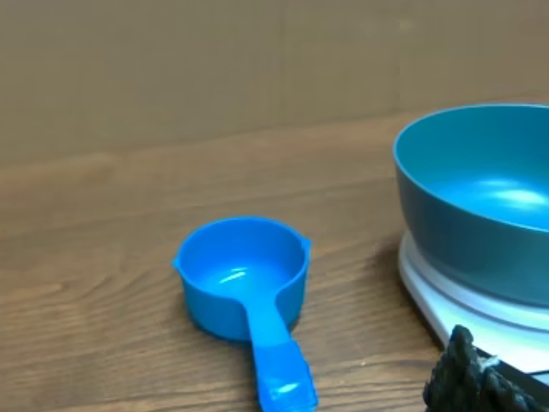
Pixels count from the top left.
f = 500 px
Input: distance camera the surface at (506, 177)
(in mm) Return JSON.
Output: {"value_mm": 398}
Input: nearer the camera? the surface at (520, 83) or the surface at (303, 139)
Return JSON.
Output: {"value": "surface at (303, 139)"}
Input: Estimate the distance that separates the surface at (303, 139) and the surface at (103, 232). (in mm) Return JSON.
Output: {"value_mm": 267}
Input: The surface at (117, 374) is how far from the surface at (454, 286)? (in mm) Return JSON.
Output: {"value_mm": 213}
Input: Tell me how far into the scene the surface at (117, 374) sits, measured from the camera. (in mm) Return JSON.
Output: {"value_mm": 305}
